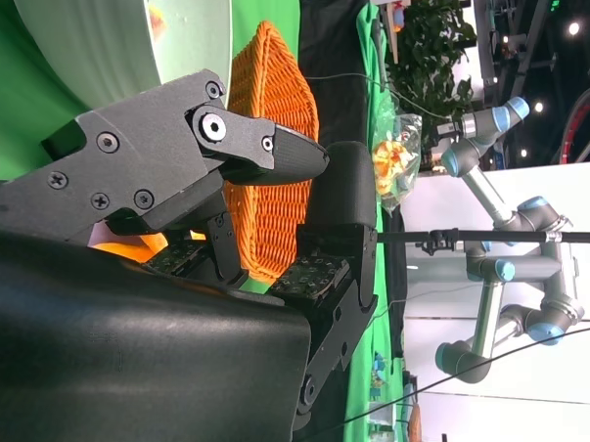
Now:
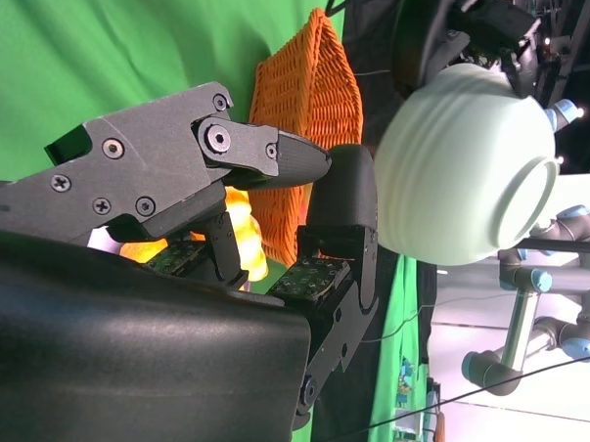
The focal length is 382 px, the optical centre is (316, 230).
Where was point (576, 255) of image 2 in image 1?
[537, 244]
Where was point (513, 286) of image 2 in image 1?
[479, 277]
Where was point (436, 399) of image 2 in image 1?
[413, 391]
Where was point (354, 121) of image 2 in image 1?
[310, 127]
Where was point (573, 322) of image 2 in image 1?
[537, 308]
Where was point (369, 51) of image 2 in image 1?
[329, 55]
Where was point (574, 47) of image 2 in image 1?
[530, 44]
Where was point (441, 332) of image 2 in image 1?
[413, 326]
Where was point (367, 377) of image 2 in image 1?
[340, 374]
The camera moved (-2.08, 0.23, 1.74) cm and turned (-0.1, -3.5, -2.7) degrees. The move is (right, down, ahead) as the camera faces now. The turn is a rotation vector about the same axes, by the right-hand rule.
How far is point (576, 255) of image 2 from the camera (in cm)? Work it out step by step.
In image 1: (537, 244)
Lens distortion: small
Corrected for the turn = (537, 244) rotated by (0.1, 3.5, 2.7) degrees = (568, 255)
Parallax in x = 568 - 576 = -8 px, too small to triangulate
Depth by eye ≈ 151.5 cm
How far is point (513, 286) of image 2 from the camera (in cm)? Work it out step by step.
In image 1: (479, 277)
Lens distortion: small
Corrected for the turn = (479, 277) rotated by (0.1, 3.5, 2.7) degrees = (505, 286)
Parallax in x = 505 - 513 = -8 px, too small to triangulate
Depth by eye ≈ 133.8 cm
